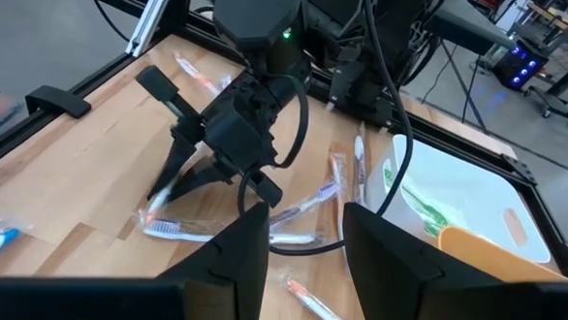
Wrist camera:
<question>Does the surface at [385, 168] lie farther from the camera than the surface at [398, 272]?
[A] Yes
[B] No</question>
<answer>A</answer>
<question>What's the depth of the surface at [111, 179] in this frame?
[A] 15.5 centimetres
[B] 31.6 centimetres
[C] 7.6 centimetres</question>
<answer>B</answer>
<question>From the camera, how far is the surface at [291, 67]?
[A] 29.3 centimetres
[B] 50.6 centimetres
[C] 87.5 centimetres
[D] 16.9 centimetres</question>
<answer>A</answer>
<question>Checking: how far is the surface at [522, 39] from my camera right now?
[A] 833.0 centimetres
[B] 91.6 centimetres
[C] 191.2 centimetres
[D] 399.0 centimetres</question>
<answer>D</answer>
<question>The surface at [55, 14] or the surface at [201, 108]: which one is nearer the camera?
[A] the surface at [201, 108]
[B] the surface at [55, 14]</question>
<answer>A</answer>
<question>Work out how far the surface at [55, 14] is from the surface at [398, 272].
[A] 367.6 centimetres
[B] 515.8 centimetres
[C] 262.0 centimetres</question>
<answer>C</answer>
